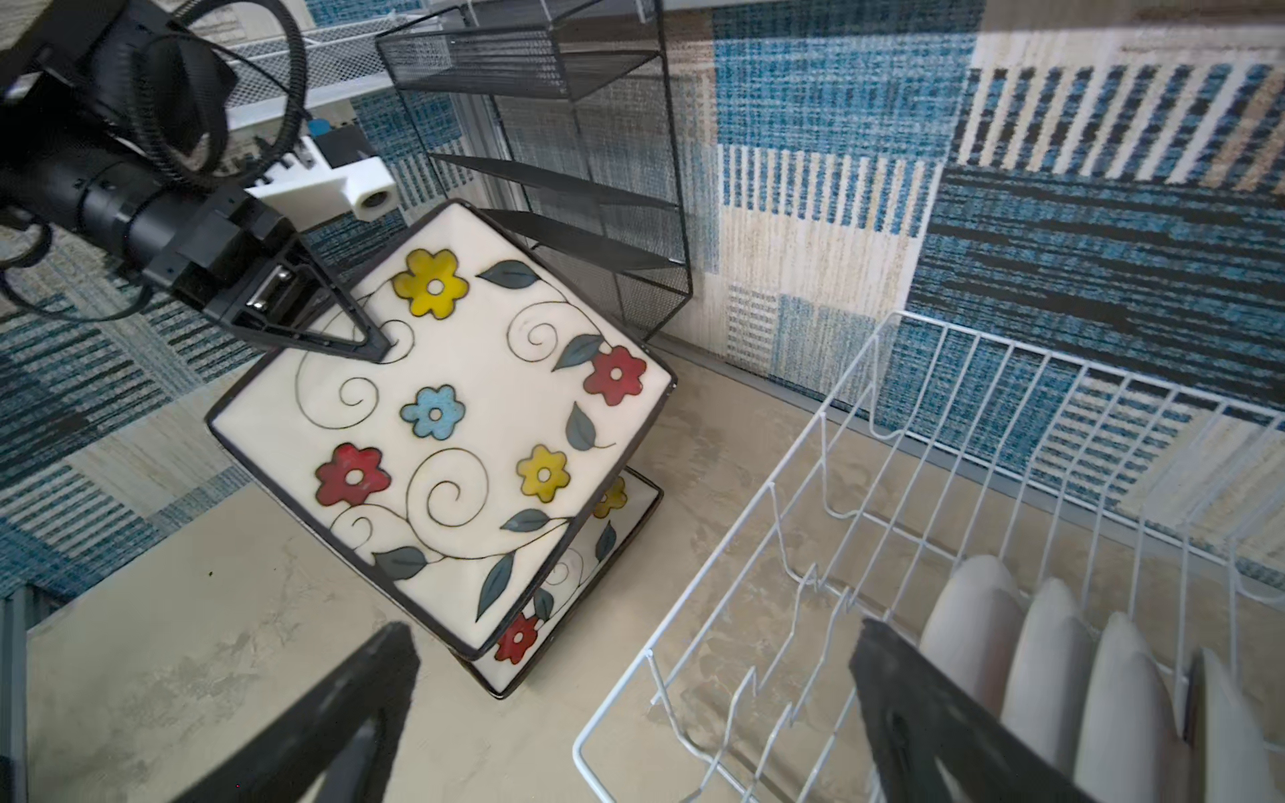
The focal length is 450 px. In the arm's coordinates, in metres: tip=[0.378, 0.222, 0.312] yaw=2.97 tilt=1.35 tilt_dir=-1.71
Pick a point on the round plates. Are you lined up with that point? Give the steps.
Round plates: pixel (1043, 668)
Going straight down, the gripper lands: below the picture
Gap right in the picture ~ 0.145 m
Gap up in the picture ~ 0.034 m
Picture right, in the arm's axes = (cos(yaw), sin(yaw)) = (cos(2.97), sin(2.97)) = (-0.985, 0.171)
Picture up, in the arm's axes = (-sin(yaw), cos(yaw)) = (-0.171, -0.985)
Move = gap right * picture right + gap up * picture up = 0.145 * (-0.985, 0.171) + 0.034 * (-0.171, -0.985) = (-0.149, -0.009) m
Goal = tip + move = (0.378, 0.222) + (-0.149, -0.009) = (0.229, 0.213) m
Length of the move = sqrt((-0.149)**2 + (-0.009)**2) = 0.149 m
Lined up (within 0.02 m)? 0.149 >= 0.02, so no
